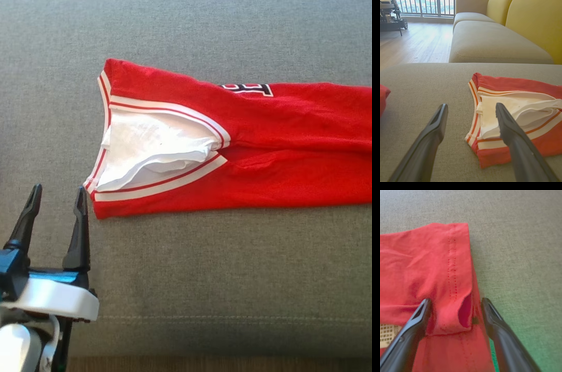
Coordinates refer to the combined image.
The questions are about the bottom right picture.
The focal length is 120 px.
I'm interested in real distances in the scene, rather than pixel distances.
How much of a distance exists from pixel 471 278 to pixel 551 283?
7.0cm

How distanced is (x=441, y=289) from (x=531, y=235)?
108 mm

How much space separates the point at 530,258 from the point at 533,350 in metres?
0.08

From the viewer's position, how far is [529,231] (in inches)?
5.48

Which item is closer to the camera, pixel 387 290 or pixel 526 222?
pixel 387 290

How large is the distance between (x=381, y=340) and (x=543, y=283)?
0.14 metres

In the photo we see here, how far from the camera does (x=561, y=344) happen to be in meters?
0.10

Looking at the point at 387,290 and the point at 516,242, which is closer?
the point at 387,290

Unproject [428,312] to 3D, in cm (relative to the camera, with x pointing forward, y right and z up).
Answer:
(9.0, -3.1, -2.3)

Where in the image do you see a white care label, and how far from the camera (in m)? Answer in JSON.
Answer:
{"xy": [381, 336], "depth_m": 0.092}

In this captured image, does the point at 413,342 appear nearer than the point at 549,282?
Yes

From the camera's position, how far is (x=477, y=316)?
4.05 inches

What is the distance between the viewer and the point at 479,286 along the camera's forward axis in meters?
0.12

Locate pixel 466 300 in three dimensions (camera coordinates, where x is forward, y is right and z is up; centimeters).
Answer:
(10.1, -0.4, -1.6)

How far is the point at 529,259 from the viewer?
12.6 centimetres

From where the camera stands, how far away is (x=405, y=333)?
0.217 feet

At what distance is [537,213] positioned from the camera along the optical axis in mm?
151

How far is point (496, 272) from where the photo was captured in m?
0.12
